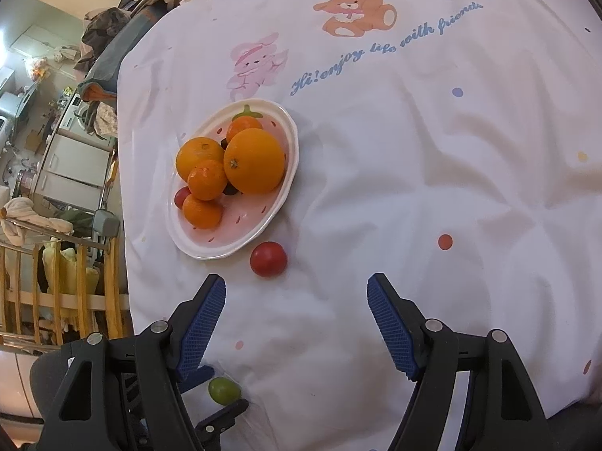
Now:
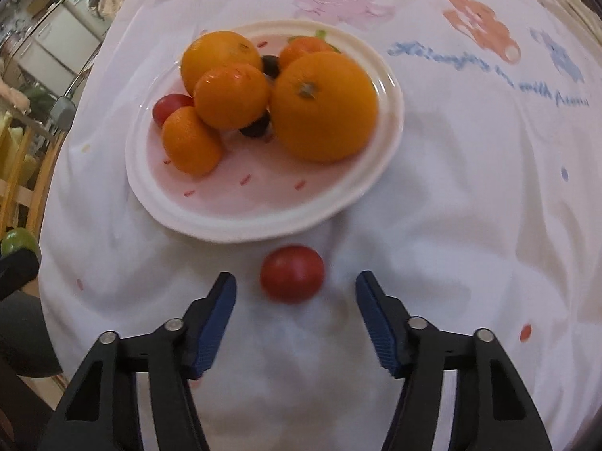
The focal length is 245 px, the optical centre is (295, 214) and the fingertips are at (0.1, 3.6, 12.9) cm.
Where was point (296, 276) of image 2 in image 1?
[267, 258]
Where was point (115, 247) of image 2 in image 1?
[181, 286]
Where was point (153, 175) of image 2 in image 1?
[189, 238]
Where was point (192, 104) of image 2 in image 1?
[191, 192]
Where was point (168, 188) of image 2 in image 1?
[199, 241]
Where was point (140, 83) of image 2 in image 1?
[160, 186]
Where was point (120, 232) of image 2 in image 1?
[181, 277]
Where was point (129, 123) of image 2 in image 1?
[164, 214]
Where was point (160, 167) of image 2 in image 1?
[191, 232]
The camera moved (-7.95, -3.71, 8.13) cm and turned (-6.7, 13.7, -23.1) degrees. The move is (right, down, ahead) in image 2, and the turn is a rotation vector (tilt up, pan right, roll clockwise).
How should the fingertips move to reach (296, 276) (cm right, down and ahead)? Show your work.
Match in image 1: (267, 258)
Lens distortion: small
With the camera's turn undone = (267, 258) rotated by (6.7, -13.7, 23.1) degrees = (197, 204)
Shift in x = 197 − 296 = -99 px
Pixels from centre = 197 − 295 = -98 px
Depth = (focal length × move right − pixels from centre × move ahead) ÷ shift = (245 × (-7.95) − (-98) × 8.13) ÷ (-99) = (-1947.75 − (-796.74)) ÷ (-99) = -1151.01 ÷ (-99) = 11.6 cm
Right of the camera = (x − centre x) × depth ÷ focal length = (296 − 295) × 11.6 ÷ 245 = 0.0 cm
Down from the camera = (y − centre y) × depth ÷ focal length = (276 − 214) × 11.6 ÷ 245 = 2.9 cm
Offset = (right, down, depth) − fingertips = (0.0, 2.9, 11.6) − (0.1, 3.6, 12.9) = (-0.1, -0.7, -1.3) cm
Is that point where the fingertips would close? yes
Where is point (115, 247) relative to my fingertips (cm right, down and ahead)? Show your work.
Match in image 1: (181, 286)
Lens distortion: noticeable, but triangulation still works here
With the camera's turn undone = (181, 286) rotated by (6.7, -13.7, 23.1) degrees = (86, 196)
Shift in y = 196 − 247 = -51 px
Pixels from centre = 196 − 214 = -18 px
Depth = (focal length × move down − pixels from centre × move ahead) ÷ shift = (245 × (-3.71) − (-18) × 8.13) ÷ (-51) = (-908.95 − (-146.34)) ÷ (-51) = -762.61 ÷ (-51) = 15.0 cm
Right of the camera ≈ -13.9 cm
Down from the camera ≈ 2.5 cm
Offset = (right, down, depth) − fingertips = (-13.9, 2.5, 15.0) − (0.1, 3.6, 12.9) = (-14.0, -1.1, 2.1) cm
Is that point where the fingertips would close? no
